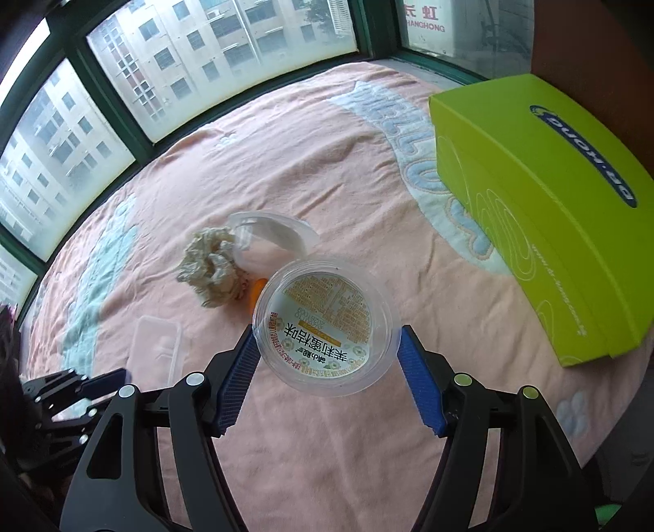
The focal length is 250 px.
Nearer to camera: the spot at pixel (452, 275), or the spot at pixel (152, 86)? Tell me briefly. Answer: Going with the spot at pixel (452, 275).
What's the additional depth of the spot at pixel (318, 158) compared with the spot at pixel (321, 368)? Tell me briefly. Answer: Looks like 156 millimeters.
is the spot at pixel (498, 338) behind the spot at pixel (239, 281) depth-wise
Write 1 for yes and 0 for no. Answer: 0
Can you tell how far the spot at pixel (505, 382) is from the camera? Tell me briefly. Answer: Somewhere near 120 millimeters.
